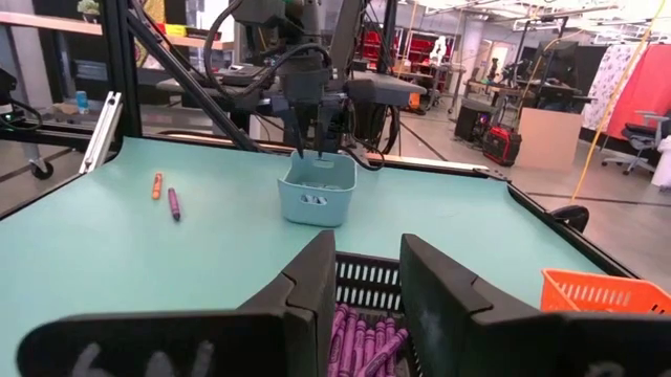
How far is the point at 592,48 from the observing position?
11.620 ft

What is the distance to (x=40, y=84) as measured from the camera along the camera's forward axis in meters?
2.552

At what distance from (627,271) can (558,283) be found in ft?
0.624

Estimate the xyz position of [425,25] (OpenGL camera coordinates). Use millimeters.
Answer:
(1036, 1992, -4103)

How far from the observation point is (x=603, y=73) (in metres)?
3.633

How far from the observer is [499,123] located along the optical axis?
3813mm

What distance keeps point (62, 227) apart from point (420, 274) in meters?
0.443

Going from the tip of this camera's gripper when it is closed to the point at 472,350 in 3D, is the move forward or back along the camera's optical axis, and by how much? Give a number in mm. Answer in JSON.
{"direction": "back", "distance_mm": 49}

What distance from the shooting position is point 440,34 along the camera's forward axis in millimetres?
4109

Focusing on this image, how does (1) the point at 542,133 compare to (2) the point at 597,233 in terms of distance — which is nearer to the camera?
(2) the point at 597,233

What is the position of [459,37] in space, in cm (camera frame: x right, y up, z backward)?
(143.9, 183.2, -405.6)

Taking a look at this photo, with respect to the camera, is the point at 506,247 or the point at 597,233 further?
the point at 597,233

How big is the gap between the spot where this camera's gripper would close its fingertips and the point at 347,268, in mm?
209

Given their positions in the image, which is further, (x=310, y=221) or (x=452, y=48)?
(x=452, y=48)

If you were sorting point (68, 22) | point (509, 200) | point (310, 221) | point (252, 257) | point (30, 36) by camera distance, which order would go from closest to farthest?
point (252, 257) < point (310, 221) < point (509, 200) < point (68, 22) < point (30, 36)

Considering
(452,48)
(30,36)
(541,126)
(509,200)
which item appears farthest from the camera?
(452,48)

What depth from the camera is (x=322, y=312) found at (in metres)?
0.068

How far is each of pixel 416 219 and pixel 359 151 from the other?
24.3 centimetres

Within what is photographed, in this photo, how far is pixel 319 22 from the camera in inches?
16.42

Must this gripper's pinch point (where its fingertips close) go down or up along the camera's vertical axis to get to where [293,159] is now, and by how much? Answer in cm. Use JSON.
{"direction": "up", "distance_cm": 6.7}

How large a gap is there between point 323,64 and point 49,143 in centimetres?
53.7

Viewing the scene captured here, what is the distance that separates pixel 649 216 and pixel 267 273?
147.36 inches

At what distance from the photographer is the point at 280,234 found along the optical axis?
42.8 cm

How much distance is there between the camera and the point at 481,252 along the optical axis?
1.477 ft

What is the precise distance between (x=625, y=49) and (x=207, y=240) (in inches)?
179.43

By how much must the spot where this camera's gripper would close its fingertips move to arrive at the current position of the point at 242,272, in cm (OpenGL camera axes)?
(-11.1, -6.7, -24.2)

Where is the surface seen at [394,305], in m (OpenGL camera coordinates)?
(0.051, -0.107, -0.316)
